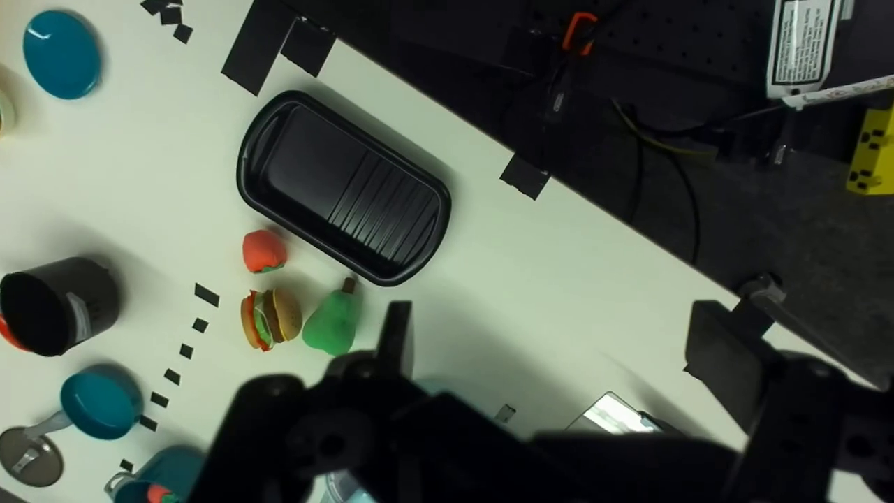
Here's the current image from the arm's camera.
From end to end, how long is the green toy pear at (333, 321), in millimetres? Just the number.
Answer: 100
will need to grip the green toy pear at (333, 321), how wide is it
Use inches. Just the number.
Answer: 2.2
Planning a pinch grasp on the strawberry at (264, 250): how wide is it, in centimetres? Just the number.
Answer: 5.3
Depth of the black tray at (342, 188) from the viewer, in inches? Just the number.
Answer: 25.2
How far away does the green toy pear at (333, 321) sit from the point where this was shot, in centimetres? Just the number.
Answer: 63.8
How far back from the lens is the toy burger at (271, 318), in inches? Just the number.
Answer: 25.6
